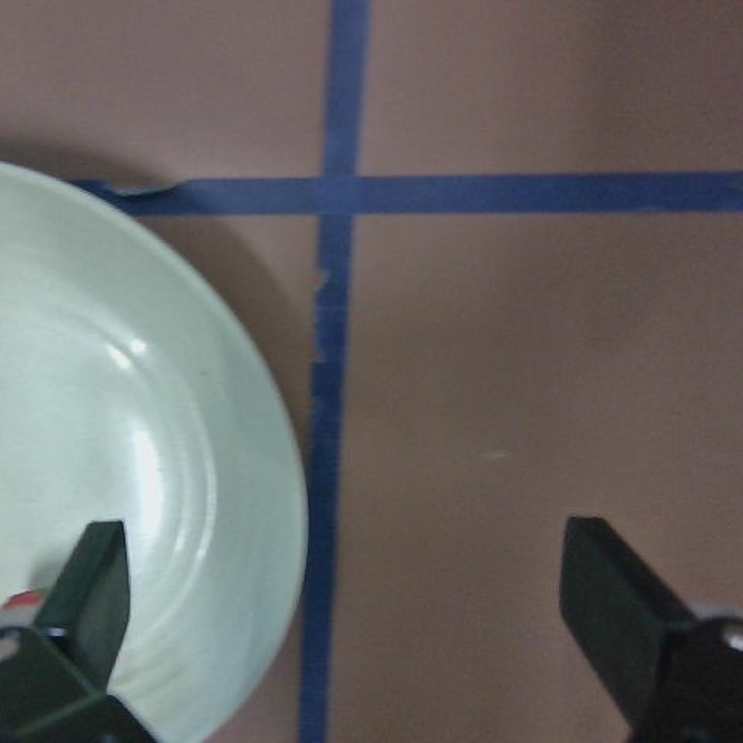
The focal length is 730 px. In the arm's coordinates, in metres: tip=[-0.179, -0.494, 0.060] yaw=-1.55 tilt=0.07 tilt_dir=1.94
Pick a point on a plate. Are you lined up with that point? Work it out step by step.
Plate: pixel (11, 372)
Going straight down, the gripper lands at: (347, 454)
Error right in the image ~ -0.098 m
Error up in the image ~ 0.026 m
Image right, in the arm's axes = (cos(yaw), sin(yaw)) = (cos(-1.55), sin(-1.55)) = (0.021, -1.000)
Image up, in the arm's axes = (-sin(yaw), cos(yaw)) = (1.000, 0.021)
Move = error right * image right + error up * image up = -0.098 * (0.021, -1.000) + 0.026 * (1.000, 0.021) = (0.024, 0.099) m
Target = tip + move = (-0.179, -0.494) + (0.024, 0.099) = (-0.155, -0.395) m
Length of the move = sqrt(0.024**2 + 0.099**2) = 0.102 m
Lined up (within 0.02 m)? 0.102 >= 0.02, so no
